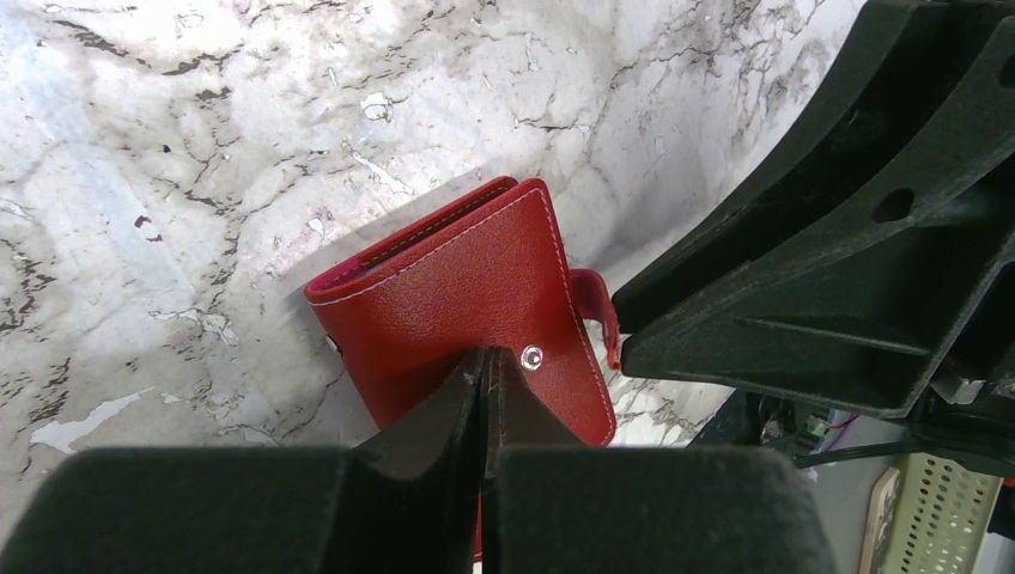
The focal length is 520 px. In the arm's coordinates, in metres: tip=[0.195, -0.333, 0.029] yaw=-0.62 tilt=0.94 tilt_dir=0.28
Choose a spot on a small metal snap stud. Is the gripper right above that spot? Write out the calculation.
Small metal snap stud: at (534, 353)
Where the gripper would land: (448, 343)
Gap right in the picture ≈ 0.020 m
Gap up in the picture ≈ -0.003 m
Picture right, in the arm's axes = (cos(yaw), sin(yaw)) = (cos(-0.62), sin(-0.62)) = (0.814, -0.581)
Picture up, in the arm's axes = (-sin(yaw), cos(yaw)) = (0.581, 0.814)
Move = gap right · picture right + gap up · picture up = 0.020 · (0.814, -0.581) + (-0.003) · (0.581, 0.814) = (0.015, -0.014) m
Goal = tip + move = (0.195, -0.333) + (0.015, -0.014) = (0.210, -0.347) m
Distance to move = √(0.015² + (-0.014)²) = 0.021 m
Lined up (within 0.02 m)? 0.021 ≥ 0.02, so no
